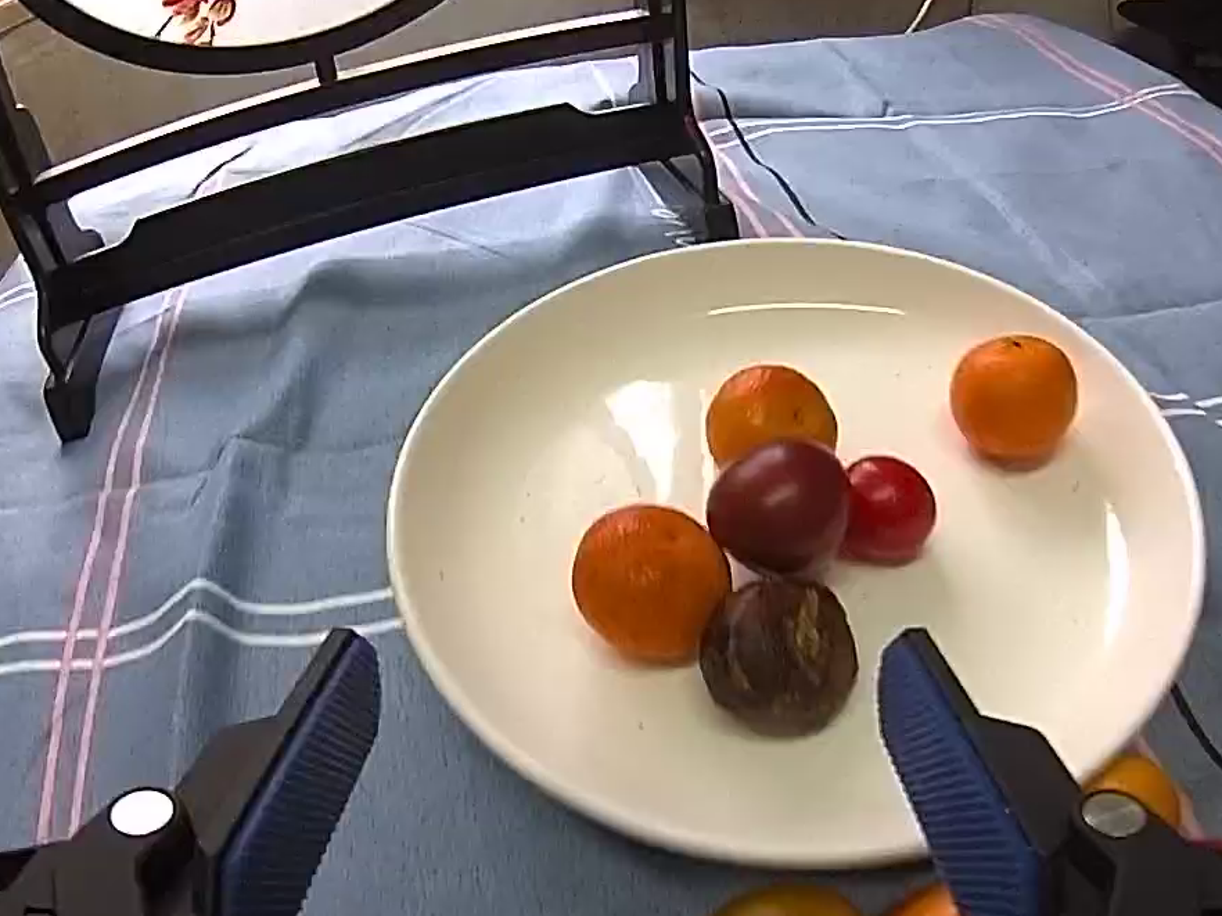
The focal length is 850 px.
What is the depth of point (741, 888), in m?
0.188
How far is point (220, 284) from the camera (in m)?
0.431
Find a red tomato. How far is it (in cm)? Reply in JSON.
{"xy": [888, 500], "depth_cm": 24.3}
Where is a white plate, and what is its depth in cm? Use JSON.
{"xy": [1057, 582], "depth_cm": 23.9}
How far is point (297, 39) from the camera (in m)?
0.351
